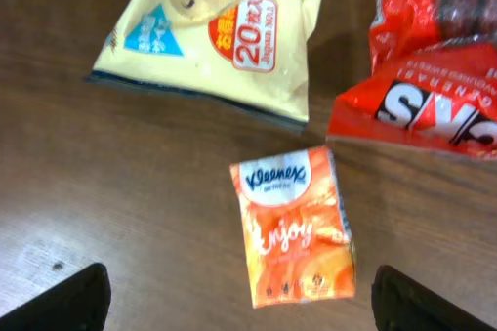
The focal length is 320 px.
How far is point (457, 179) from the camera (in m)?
0.164
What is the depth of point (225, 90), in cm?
16.1
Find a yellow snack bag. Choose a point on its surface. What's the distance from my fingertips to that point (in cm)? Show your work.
Where the fingertips would meet: pixel (238, 281), depth ~ 9.5 cm
Yellow snack bag: pixel (204, 43), depth ~ 15.5 cm
Ahead = object depth - fingertip depth = 15.5 - 9.5 = 6.0 cm
Right of the fingertips ~ -1.7 cm
Down from the fingertips ~ -9.4 cm
Total distance = sqrt(ahead**2 + right**2 + down**2) = sqrt(6.0**2 + (-1.7)**2 + (-9.4)**2) = 11.3 cm
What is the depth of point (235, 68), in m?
0.156
